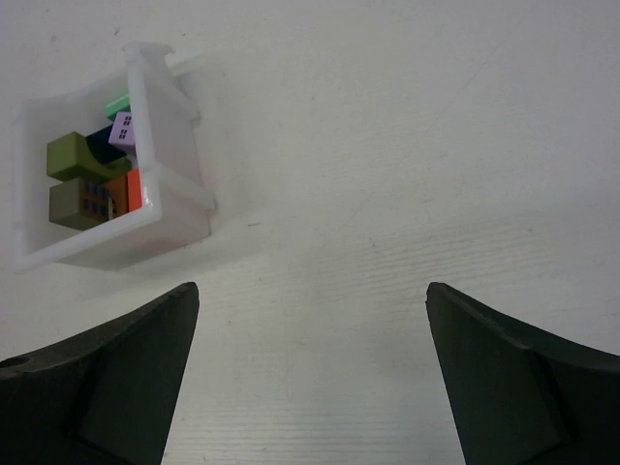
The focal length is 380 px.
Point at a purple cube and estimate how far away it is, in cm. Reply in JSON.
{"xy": [123, 129], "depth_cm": 32.0}
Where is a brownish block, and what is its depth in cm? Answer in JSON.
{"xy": [79, 201], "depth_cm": 28.0}
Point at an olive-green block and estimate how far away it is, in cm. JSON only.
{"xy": [70, 155], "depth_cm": 29.1}
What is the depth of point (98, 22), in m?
0.40
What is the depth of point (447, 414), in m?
0.23
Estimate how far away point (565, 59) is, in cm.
25.5
